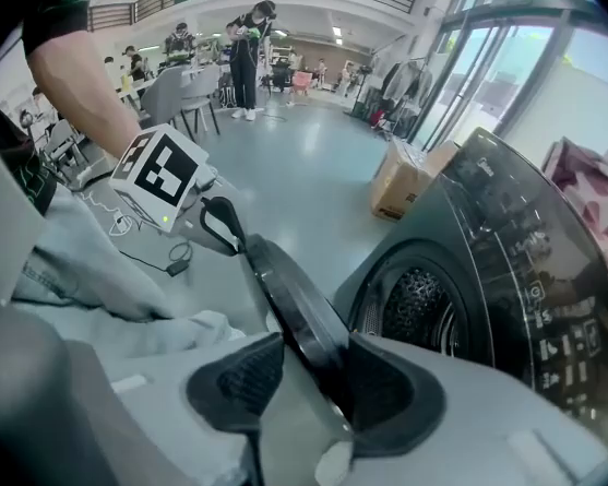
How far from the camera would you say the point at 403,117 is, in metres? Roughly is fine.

1.96 m

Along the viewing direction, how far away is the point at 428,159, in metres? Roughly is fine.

1.02 m

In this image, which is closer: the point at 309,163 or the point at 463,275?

the point at 463,275

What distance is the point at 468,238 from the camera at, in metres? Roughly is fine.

0.18 m

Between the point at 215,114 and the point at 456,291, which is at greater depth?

the point at 215,114

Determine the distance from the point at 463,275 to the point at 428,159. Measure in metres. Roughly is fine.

1.32 m

